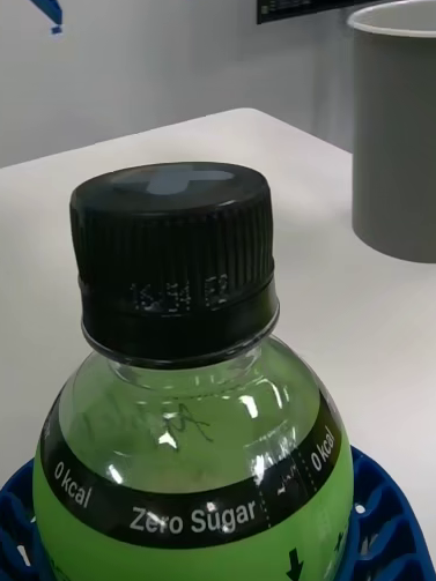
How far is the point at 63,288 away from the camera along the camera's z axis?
19.94 inches

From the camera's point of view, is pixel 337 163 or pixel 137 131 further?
pixel 137 131

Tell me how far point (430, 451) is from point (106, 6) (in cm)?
165.2

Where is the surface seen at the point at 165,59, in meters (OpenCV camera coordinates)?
(-0.192, -0.855, 1.657)

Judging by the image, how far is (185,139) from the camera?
85.6 centimetres

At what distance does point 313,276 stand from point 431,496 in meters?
0.249

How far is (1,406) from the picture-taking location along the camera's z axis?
0.375 m

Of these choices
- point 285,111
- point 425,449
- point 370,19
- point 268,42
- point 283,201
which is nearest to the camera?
point 425,449

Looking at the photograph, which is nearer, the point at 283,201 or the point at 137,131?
the point at 283,201

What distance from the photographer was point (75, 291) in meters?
0.502

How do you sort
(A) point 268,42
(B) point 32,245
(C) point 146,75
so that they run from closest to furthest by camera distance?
(B) point 32,245
(C) point 146,75
(A) point 268,42

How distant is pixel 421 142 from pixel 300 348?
21.8 centimetres

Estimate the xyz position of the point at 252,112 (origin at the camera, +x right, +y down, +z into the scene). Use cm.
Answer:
(7.2, -37.1, 94.5)

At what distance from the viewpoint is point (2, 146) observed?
1529mm

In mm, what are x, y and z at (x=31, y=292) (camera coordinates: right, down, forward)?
(-209, 2, 502)

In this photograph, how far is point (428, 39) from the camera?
0.359 m

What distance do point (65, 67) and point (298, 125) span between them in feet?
3.514

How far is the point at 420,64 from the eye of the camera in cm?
37.5

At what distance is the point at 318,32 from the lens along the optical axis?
6.228 feet

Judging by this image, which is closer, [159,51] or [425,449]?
[425,449]

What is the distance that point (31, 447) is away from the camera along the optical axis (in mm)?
342

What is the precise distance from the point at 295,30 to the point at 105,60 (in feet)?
2.635

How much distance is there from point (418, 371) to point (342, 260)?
6.63 inches
